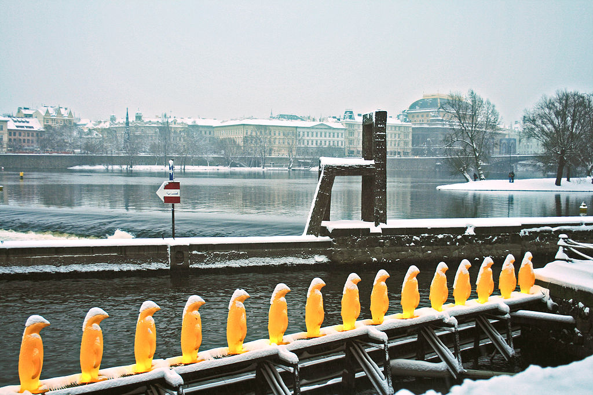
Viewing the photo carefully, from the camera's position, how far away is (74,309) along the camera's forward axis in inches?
448

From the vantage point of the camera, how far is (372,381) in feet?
22.3

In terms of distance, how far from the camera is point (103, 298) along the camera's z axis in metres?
12.1

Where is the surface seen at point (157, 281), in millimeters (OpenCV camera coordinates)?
(-3732, 2266, 13680)

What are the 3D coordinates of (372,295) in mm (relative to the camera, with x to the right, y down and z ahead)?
(1075, 1390, 7207)

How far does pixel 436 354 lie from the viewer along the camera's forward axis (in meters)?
7.98

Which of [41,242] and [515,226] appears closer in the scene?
[41,242]

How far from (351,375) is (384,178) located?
993 cm

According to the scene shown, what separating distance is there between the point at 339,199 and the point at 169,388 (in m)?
35.3

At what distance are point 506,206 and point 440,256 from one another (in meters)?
21.5

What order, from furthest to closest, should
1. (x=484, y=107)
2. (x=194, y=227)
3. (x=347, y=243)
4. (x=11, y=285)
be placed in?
(x=484, y=107) > (x=194, y=227) > (x=347, y=243) > (x=11, y=285)

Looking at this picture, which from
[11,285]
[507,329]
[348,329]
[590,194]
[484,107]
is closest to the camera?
[348,329]

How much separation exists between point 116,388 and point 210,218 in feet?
68.6

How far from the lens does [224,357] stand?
595 centimetres

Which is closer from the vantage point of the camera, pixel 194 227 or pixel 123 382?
pixel 123 382

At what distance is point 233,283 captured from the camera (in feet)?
44.8

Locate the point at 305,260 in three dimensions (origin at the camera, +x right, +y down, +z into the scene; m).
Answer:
(0.27, 1.90, 15.34)

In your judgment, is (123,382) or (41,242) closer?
(123,382)

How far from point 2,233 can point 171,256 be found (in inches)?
423

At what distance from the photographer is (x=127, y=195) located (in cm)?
4034

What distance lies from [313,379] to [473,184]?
179 feet

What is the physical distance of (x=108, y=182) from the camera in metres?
58.9

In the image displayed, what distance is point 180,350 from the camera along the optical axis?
925 cm
